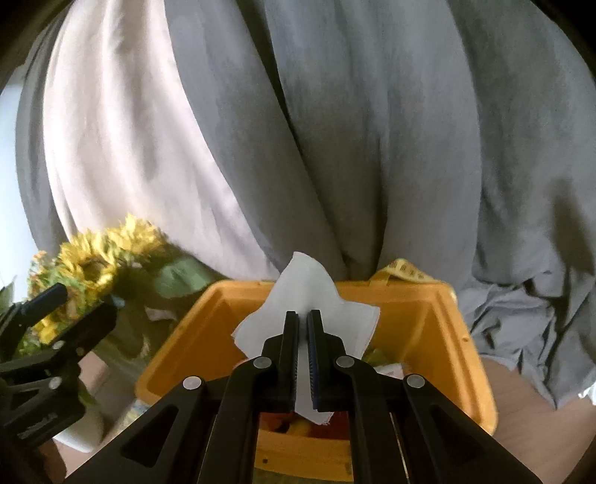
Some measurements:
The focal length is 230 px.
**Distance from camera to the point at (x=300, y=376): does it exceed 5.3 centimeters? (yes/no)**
yes

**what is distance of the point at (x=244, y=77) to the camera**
about 16.0 centimeters

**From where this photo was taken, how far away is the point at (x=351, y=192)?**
about 22.6 centimeters

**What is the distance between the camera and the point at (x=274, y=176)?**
about 21.5 centimeters

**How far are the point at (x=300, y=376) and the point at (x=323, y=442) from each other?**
about 5.2 centimeters

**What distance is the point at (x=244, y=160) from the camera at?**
about 21.3 centimeters

